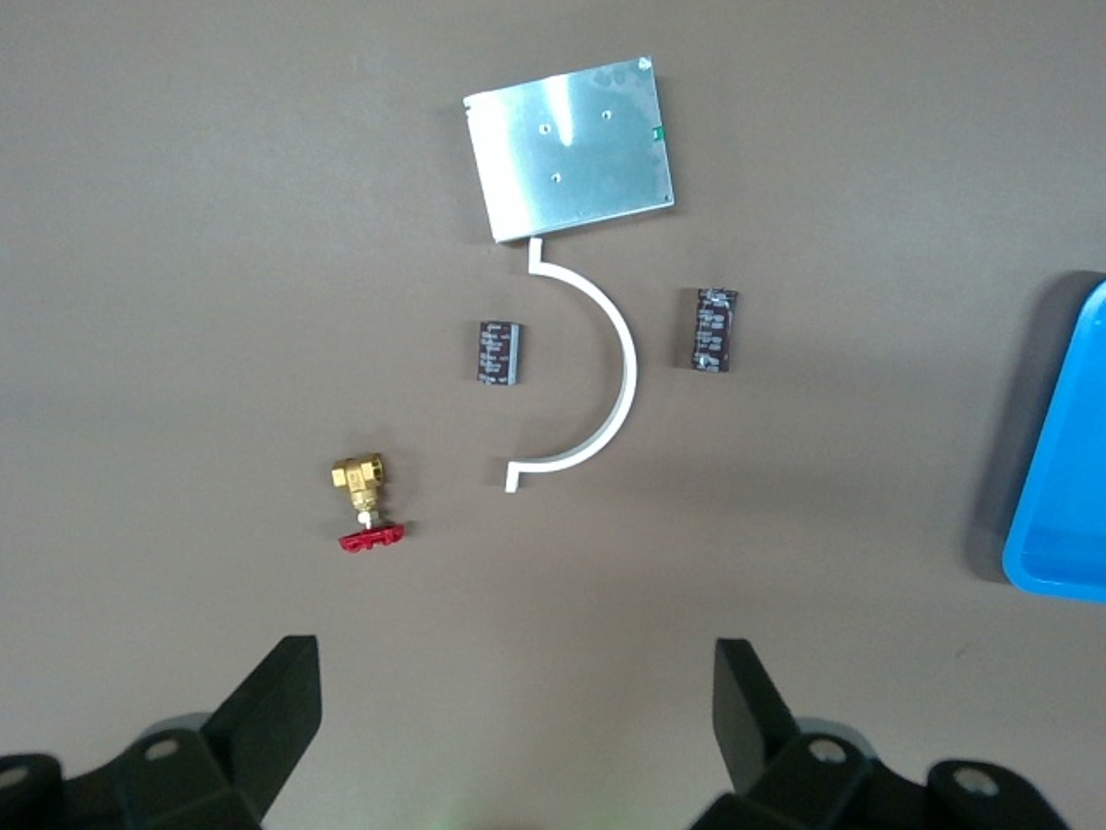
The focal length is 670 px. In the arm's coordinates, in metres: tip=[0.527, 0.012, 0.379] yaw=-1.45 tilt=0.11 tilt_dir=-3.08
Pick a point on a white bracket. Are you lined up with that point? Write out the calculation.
White bracket: at (574, 457)
Where the gripper would land: (548, 404)
Error right in the picture ≈ 0.020 m
Error up in the picture ≈ -0.039 m
Picture right, in the arm's axes = (cos(yaw), sin(yaw)) = (cos(-1.45), sin(-1.45)) = (0.121, -0.993)
Picture up, in the arm's axes = (-sin(yaw), cos(yaw)) = (0.993, 0.121)
Move = error right · picture right + error up · picture up = 0.020 · (0.121, -0.993) + (-0.039) · (0.993, 0.121) = (-0.036, -0.025) m
Target = tip + move = (0.527, 0.012) + (-0.036, -0.025) = (0.491, -0.013) m
Length of the move = √((-0.036)² + (-0.025)²) = 0.044 m
Lined up (within 0.02 m)? 0.044 ≥ 0.02, so no
